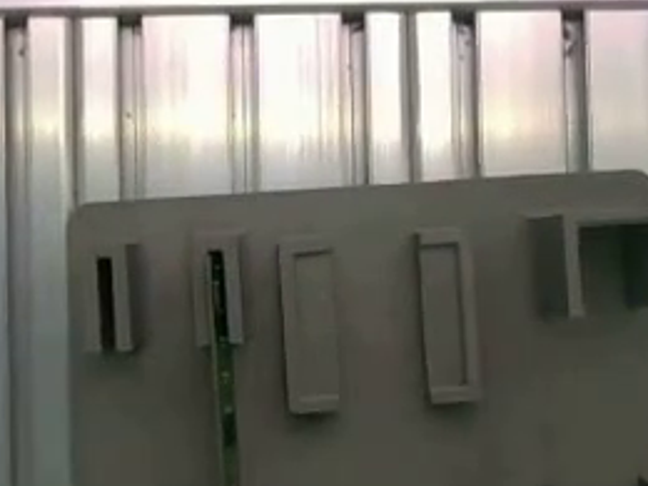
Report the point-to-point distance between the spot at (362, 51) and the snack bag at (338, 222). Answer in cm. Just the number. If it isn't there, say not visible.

not visible

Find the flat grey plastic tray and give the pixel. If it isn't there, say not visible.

(367, 477)

